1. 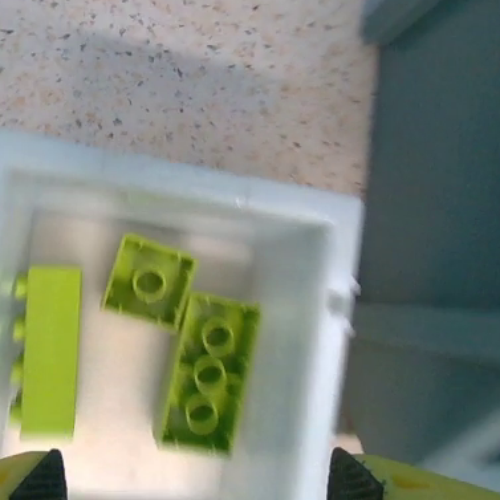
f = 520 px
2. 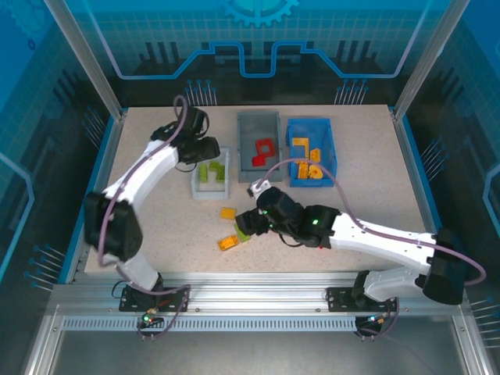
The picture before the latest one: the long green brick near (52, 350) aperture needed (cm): 2.0
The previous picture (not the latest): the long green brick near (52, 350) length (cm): 6.4
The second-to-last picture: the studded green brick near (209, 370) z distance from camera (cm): 21.5
